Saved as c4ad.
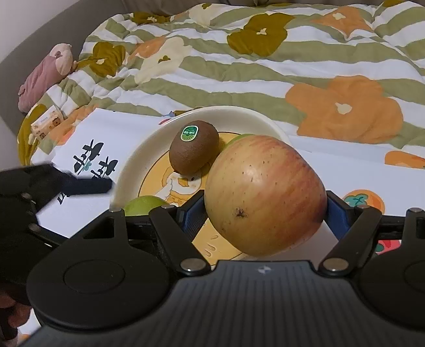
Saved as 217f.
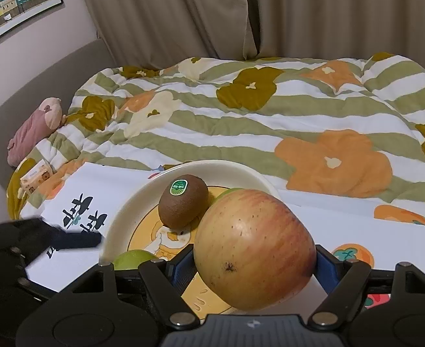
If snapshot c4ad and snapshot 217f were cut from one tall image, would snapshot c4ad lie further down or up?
down

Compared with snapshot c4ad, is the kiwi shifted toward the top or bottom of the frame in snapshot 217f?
bottom

